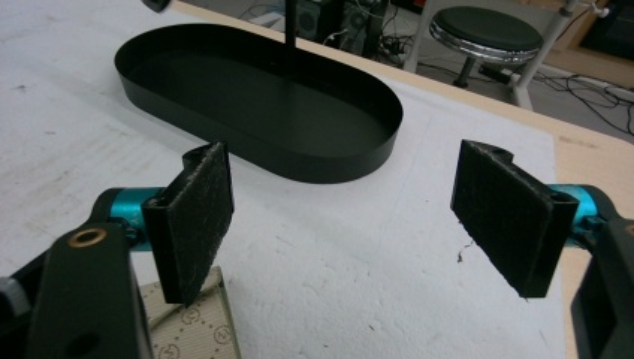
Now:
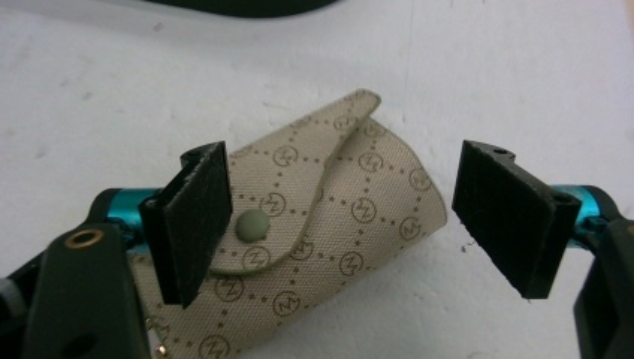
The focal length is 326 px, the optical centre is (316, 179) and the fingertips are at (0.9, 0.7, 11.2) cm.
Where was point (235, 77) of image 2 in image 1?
[264, 213]
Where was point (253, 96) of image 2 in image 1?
[271, 229]
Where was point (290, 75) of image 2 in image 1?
[301, 222]
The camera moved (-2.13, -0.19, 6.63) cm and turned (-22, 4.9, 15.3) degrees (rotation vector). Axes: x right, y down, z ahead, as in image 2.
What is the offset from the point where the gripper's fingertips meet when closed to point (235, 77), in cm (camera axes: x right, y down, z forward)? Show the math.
Same point in image 1: (264, 213)
Lens distortion: small
Without the rotation = (264, 213) rotated by (22, -4.9, -15.3) degrees = (227, 104)
Parallax in y = 104 − 77 = 27 px
Pixels from centre = 104 − 179 = -75 px
Depth = (focal length × move down − pixels from centre × move ahead) ÷ parallax = (326 × (-0.19) − (-75) × 6.63) ÷ 27 = (-61.94 − (-497.25)) ÷ 27 = 435.31 ÷ 27 = 16.1 cm
Right of the camera = (x − centre x) × depth ÷ focal length = (235 − 316) × 16.1 ÷ 326 = -4.0 cm
Down from the camera = (y − centre y) × depth ÷ focal length = (77 − 179) × 16.1 ÷ 326 = -5.0 cm
From the fingertips = (right, down, depth) − fingertips = (-4.0, -5.0, 16.1) − (0.9, 0.7, 11.2) = (-4.9, -5.7, 4.9) cm
Between the fingers? no
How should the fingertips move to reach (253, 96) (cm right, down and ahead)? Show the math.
Same point in image 1: (271, 229)
Lens distortion: small
Without the rotation = (271, 229) rotated by (22, -4.9, -15.3) degrees = (240, 118)
Parallax in y = 118 − 96 = 22 px
Pixels from centre = 118 − 179 = -61 px
Depth = (focal length × move down − pixels from centre × move ahead) ÷ parallax = (326 × (-0.19) − (-61) × 6.63) ÷ 22 = (-61.94 − (-404.43)) ÷ 22 = 342.49 ÷ 22 = 15.6 cm
Right of the camera = (x − centre x) × depth ÷ focal length = (253 − 316) × 15.6 ÷ 326 = -3.0 cm
Down from the camera = (y − centre y) × depth ÷ focal length = (96 − 179) × 15.6 ÷ 326 = -4.0 cm
From the fingertips = (right, down, depth) − fingertips = (-3.0, -4.0, 15.6) − (0.9, 0.7, 11.2) = (-3.9, -4.7, 4.4) cm
Between the fingers? no
